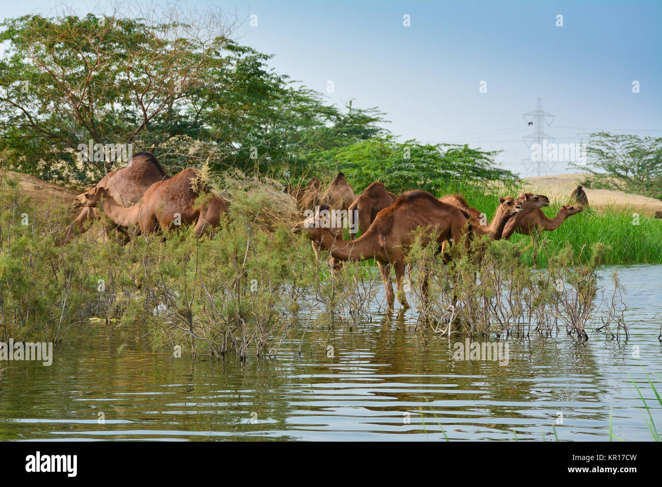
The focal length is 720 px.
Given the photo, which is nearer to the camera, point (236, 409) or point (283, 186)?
point (236, 409)

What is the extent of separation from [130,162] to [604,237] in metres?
13.9

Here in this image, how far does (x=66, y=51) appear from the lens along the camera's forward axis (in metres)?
26.3

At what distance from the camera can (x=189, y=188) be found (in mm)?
13117

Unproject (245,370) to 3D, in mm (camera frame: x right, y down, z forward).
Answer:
(-831, 1238, 7027)

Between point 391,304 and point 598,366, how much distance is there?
15.8 feet

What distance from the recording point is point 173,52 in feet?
81.9

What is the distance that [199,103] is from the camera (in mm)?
29156

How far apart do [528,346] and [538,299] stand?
1.20m

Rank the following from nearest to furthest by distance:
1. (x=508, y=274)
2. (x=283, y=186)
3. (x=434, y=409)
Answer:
(x=434, y=409), (x=508, y=274), (x=283, y=186)

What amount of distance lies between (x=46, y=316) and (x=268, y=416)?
4.15 metres

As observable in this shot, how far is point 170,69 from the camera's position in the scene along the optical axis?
2491cm

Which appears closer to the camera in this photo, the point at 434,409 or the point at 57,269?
the point at 434,409

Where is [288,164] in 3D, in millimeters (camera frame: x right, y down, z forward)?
(-1570, -2906, 26641)

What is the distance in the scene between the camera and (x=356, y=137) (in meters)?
49.5

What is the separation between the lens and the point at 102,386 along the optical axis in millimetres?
6258

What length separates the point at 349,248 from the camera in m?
11.1

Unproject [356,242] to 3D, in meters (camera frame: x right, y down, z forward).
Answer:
(0.39, -0.02, 11.02)

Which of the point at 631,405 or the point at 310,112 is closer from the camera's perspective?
the point at 631,405

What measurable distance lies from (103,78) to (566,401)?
24217 millimetres

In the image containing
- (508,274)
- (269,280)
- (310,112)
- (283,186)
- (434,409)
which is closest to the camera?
(434,409)

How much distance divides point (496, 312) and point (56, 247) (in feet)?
19.5

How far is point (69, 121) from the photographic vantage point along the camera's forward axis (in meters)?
26.9
